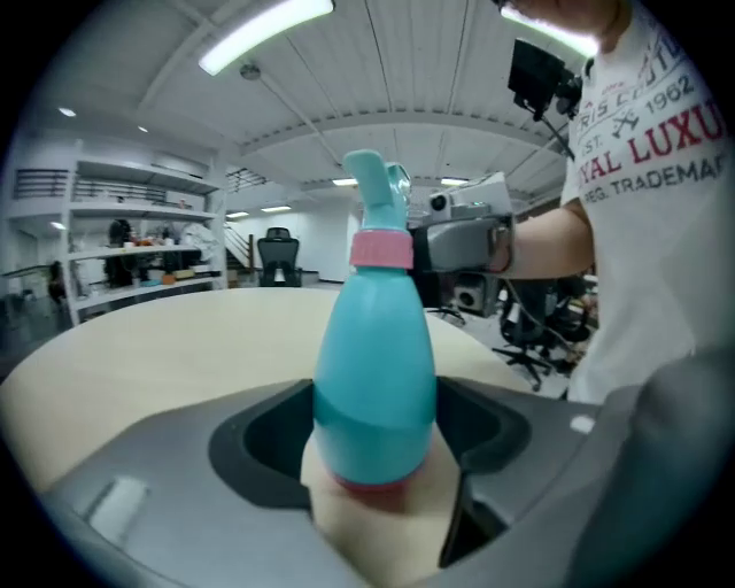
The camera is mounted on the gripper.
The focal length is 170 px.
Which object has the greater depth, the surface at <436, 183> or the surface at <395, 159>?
the surface at <436, 183>
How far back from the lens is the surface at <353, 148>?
~2.47 metres
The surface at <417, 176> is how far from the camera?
~3.34 metres
